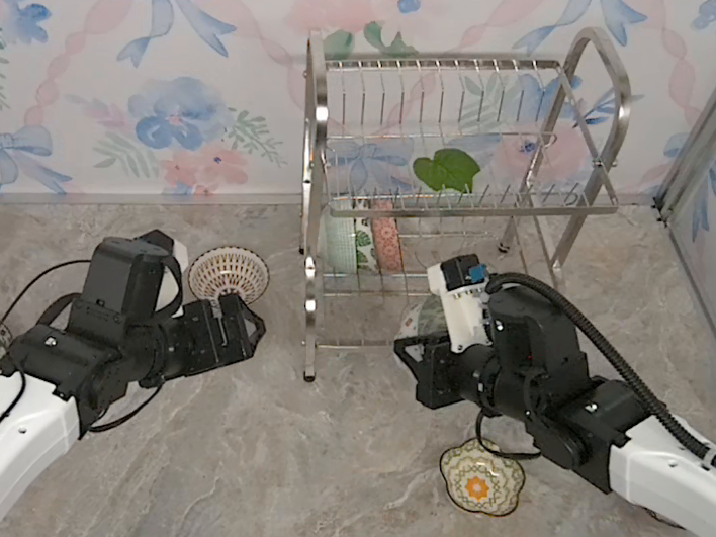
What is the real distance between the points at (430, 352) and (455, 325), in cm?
4.0
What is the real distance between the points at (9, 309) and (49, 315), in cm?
5.3
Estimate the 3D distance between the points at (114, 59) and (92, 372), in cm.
64.5
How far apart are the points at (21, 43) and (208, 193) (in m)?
0.374
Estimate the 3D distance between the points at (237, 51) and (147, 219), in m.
0.308
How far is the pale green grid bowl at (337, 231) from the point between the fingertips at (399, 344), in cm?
23.2
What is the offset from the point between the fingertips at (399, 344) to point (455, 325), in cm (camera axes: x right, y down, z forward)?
3.8, -2.7, -9.6
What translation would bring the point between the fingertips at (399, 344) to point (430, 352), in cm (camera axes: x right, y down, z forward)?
1.0, -0.2, -11.0
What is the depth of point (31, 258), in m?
1.156
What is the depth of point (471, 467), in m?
0.934
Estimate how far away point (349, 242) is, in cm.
101.1
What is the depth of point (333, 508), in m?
0.910
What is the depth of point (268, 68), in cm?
107.8
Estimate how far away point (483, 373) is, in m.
0.706
